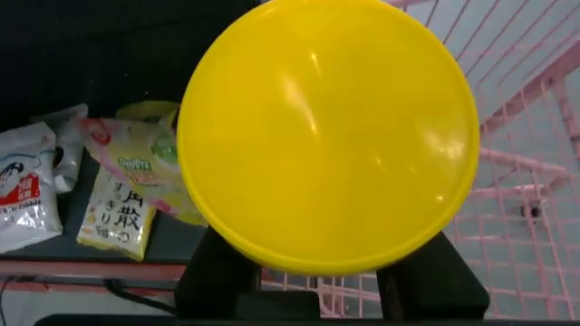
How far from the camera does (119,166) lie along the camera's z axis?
0.35 metres

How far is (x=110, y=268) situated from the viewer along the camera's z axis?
48.1 cm

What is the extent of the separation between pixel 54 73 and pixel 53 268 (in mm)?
337

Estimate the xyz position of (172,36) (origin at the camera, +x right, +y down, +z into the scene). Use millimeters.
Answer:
(-163, -182, 415)

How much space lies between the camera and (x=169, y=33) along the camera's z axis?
0.41 m

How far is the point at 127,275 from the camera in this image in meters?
0.49

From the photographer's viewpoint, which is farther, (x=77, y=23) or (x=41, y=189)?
(x=41, y=189)

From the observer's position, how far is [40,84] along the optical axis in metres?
0.53

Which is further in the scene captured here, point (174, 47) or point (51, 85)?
point (51, 85)

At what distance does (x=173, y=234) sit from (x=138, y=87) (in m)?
0.27

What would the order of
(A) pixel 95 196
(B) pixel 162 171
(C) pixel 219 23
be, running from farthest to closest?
(A) pixel 95 196 > (C) pixel 219 23 > (B) pixel 162 171

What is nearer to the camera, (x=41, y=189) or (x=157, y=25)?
(x=157, y=25)

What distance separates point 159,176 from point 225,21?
0.22 m

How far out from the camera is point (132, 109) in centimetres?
56.4

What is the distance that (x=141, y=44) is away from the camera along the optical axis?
0.43 meters

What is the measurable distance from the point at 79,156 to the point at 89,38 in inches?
9.55

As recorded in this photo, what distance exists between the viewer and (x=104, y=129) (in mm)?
328

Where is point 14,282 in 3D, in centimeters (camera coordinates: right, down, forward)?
(-91.8, 39.4, 100.0)

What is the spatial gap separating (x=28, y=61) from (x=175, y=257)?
40.2 centimetres

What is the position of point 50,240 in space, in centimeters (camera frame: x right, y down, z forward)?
(-41.3, 13.0, 51.3)

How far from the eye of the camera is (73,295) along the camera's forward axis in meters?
1.00

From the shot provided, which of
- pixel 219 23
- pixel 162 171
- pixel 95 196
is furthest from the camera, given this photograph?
pixel 95 196

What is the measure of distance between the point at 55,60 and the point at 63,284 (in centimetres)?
83.0
